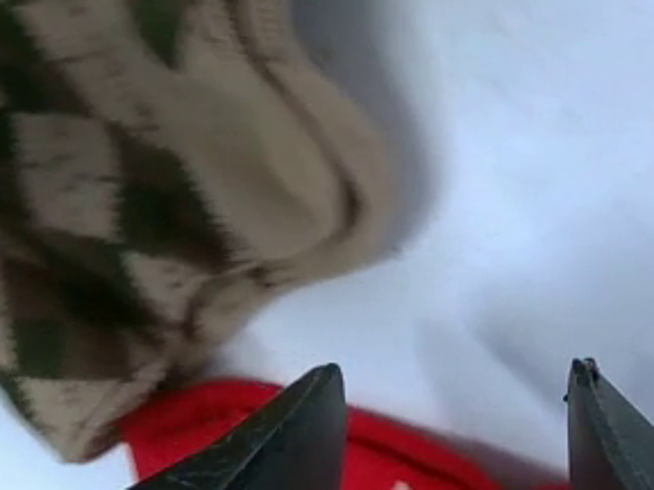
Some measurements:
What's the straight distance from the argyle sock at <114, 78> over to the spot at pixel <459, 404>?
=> 91 mm
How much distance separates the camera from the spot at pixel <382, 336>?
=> 185 mm
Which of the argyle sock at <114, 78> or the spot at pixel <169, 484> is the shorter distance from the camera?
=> The spot at pixel <169, 484>
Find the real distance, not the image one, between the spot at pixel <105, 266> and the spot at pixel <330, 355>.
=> 49 mm
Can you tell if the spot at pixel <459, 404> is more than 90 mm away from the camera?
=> Yes
